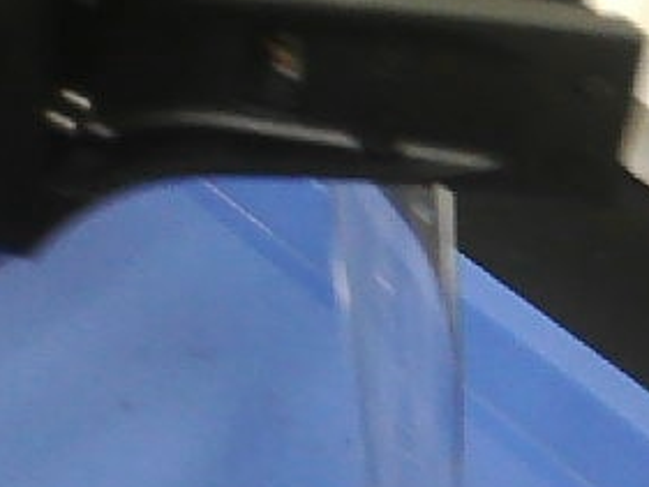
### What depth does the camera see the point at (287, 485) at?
14.2 in

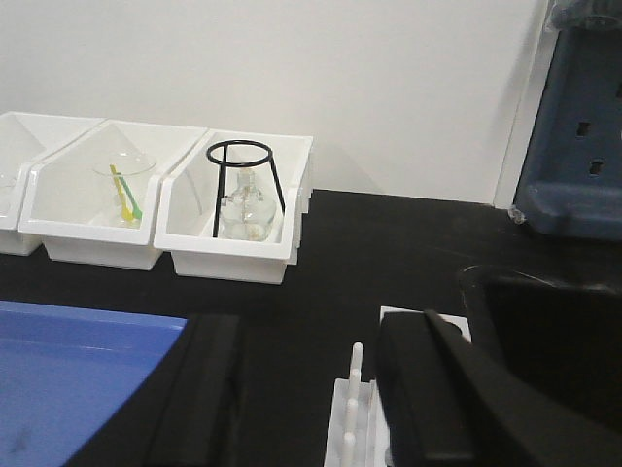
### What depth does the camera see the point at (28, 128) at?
29.5 in

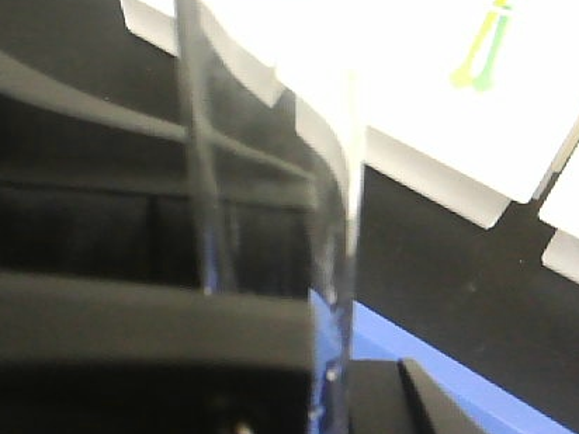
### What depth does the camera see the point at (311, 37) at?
3.2 in

